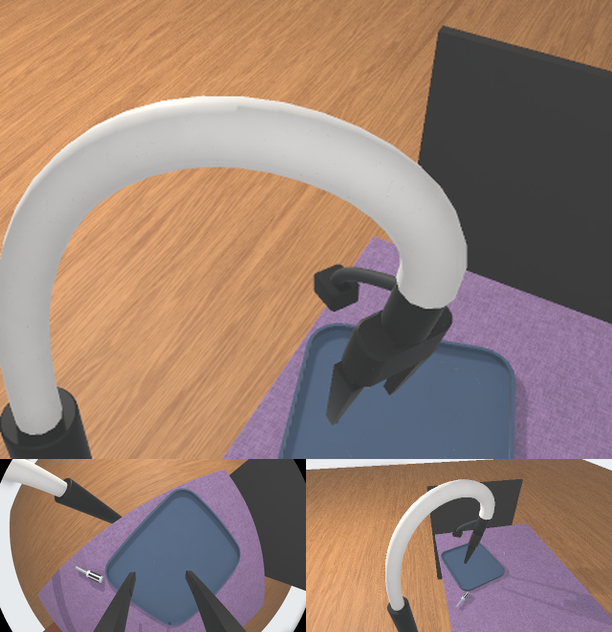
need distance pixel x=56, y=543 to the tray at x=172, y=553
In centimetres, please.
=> 152 cm
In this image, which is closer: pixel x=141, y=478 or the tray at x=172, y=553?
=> the tray at x=172, y=553
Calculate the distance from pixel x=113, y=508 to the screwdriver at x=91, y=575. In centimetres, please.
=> 89 cm
